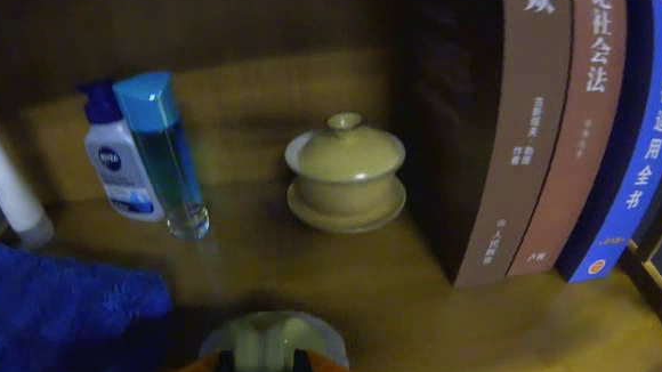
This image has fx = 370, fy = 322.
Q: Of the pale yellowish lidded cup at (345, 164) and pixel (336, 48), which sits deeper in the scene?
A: pixel (336, 48)
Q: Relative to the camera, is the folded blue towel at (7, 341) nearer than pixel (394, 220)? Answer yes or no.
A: Yes.
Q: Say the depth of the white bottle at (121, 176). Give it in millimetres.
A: 252
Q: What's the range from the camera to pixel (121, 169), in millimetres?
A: 247
